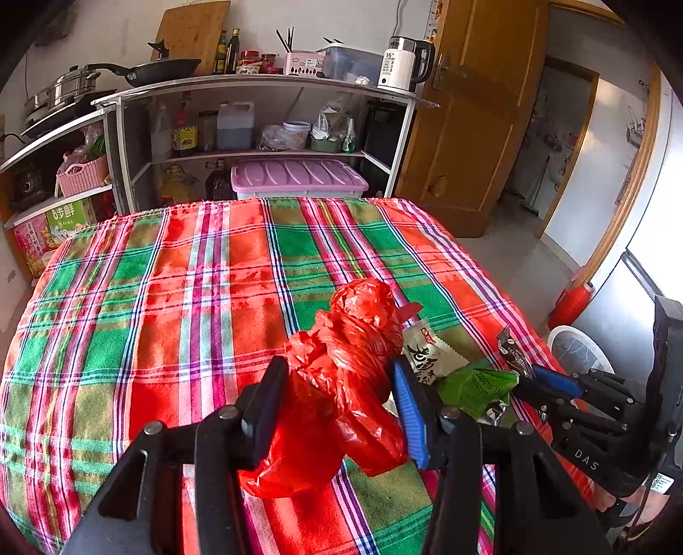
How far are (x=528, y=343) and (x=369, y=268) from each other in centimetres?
19.2

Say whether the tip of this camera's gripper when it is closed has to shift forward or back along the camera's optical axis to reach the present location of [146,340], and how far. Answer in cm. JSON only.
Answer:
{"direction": "forward", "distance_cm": 2.9}

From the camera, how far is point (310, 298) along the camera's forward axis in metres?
0.222

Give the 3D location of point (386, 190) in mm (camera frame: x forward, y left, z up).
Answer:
(991, -197, 415)

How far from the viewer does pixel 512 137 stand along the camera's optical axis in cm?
104.1

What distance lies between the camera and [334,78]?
2.515ft

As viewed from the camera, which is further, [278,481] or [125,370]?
[125,370]

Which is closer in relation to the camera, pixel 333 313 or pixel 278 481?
pixel 278 481

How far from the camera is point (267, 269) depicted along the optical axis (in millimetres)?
238

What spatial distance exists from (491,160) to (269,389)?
1558 mm

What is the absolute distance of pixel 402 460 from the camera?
0.082m

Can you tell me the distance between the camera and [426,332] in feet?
0.678

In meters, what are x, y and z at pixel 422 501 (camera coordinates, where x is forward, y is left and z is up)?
(0.115, -0.051, -0.125)

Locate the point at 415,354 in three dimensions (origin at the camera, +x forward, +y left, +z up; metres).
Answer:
(0.193, -0.060, -0.047)

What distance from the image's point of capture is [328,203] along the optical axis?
344mm

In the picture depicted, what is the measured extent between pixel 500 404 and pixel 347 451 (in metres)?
0.094

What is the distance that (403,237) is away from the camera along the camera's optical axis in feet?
1.058

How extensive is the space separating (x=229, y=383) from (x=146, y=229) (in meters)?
0.234

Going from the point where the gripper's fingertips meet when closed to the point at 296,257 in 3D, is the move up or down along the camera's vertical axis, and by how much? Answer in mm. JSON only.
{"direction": "up", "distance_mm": 71}

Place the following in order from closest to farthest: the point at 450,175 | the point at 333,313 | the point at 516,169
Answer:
1. the point at 333,313
2. the point at 450,175
3. the point at 516,169

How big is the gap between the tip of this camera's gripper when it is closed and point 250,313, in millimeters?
97

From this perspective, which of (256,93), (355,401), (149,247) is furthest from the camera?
(256,93)

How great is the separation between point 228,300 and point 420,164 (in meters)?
1.135

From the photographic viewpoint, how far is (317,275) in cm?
24.7

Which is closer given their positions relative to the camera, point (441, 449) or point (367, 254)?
point (441, 449)

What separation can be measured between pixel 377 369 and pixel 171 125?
112.7 cm

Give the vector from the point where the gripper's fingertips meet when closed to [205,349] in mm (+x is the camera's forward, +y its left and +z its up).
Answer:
(36, 94, -5)
